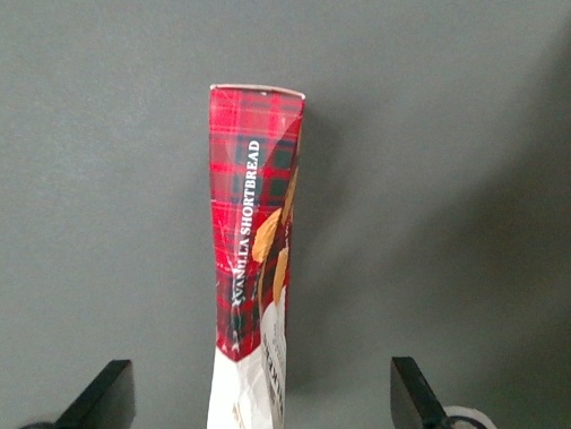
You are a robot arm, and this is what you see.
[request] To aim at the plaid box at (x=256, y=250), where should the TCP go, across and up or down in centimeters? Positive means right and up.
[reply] -0.3, +3.5
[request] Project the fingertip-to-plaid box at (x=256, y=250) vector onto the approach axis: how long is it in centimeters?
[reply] 3.3
